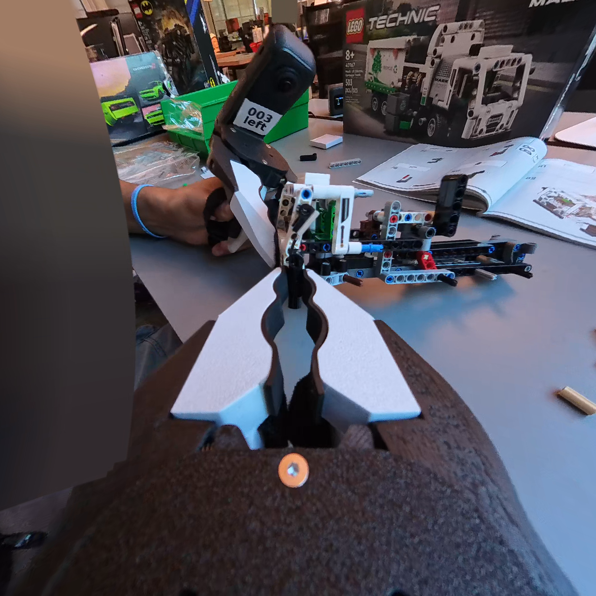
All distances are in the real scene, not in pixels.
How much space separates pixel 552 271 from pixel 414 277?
149 mm

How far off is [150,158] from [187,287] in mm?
449

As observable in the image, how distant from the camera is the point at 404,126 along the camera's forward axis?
1.491 feet

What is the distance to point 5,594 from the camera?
0.707 ft

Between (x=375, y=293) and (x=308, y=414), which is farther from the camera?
(x=375, y=293)

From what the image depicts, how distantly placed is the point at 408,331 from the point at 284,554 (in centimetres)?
18.5

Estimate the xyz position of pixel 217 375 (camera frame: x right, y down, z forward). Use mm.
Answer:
(-24, 23, 74)

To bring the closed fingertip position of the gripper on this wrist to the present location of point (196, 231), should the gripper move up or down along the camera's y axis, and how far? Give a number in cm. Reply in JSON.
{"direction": "up", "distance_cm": 6.2}

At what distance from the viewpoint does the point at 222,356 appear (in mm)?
80

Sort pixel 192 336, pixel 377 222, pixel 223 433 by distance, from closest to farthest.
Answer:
pixel 223 433 < pixel 192 336 < pixel 377 222

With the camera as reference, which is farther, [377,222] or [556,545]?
[377,222]

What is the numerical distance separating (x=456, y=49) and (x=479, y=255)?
0.35m

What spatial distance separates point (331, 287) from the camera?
4.52 inches

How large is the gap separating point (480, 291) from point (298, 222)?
18.0cm

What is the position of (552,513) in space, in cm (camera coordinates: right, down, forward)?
(12.3, 10.5, 12.2)

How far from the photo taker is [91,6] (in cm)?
434.7

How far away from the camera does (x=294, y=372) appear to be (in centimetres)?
18.9

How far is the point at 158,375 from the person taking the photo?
0.07 meters

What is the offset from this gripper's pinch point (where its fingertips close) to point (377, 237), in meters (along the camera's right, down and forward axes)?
(0.063, -0.031, 0.041)

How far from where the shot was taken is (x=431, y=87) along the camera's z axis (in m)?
0.39

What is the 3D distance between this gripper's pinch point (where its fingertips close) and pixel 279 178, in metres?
0.14

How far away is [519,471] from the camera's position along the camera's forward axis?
13.3cm

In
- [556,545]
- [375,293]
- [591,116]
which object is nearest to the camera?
[556,545]

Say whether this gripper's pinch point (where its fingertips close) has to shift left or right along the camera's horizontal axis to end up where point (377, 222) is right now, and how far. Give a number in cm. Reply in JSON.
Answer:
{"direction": "right", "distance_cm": 6.1}

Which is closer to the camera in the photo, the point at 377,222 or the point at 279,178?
the point at 377,222

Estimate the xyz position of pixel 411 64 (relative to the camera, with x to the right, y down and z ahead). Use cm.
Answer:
(18.0, -37.2, 39.8)

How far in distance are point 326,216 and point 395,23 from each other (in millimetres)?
458
